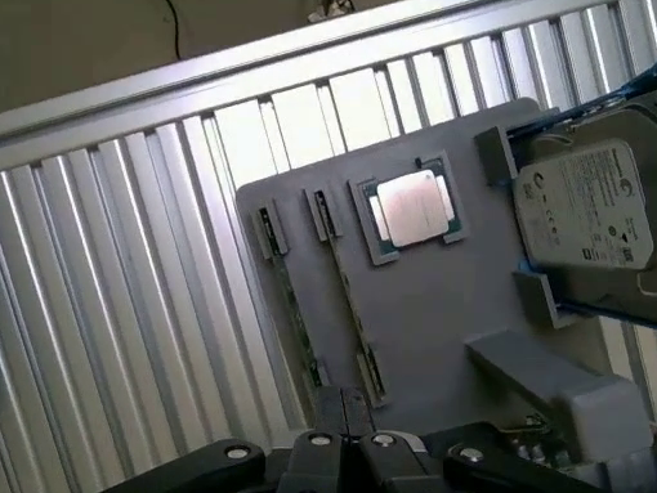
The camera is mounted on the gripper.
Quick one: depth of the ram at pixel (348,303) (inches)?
13.2
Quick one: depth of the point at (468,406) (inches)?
13.5
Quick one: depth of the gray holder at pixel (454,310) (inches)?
13.4
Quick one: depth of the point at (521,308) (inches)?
13.5
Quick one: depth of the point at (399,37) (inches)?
13.5
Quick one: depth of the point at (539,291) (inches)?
12.3
